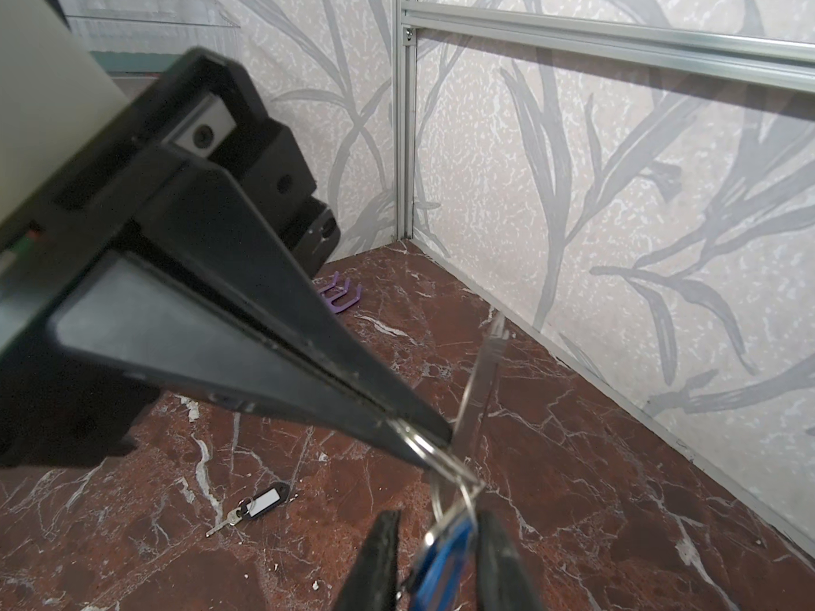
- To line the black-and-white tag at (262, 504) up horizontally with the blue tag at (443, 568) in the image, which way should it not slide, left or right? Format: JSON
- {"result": "left"}
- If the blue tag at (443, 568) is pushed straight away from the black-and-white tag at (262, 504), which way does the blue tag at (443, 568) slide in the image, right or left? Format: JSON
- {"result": "right"}
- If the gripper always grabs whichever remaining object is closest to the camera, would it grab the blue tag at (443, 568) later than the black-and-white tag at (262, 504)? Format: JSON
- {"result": "no"}
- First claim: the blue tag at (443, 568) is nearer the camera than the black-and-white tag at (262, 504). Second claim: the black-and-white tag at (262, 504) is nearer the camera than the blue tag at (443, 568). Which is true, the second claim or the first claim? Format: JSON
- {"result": "the first claim"}
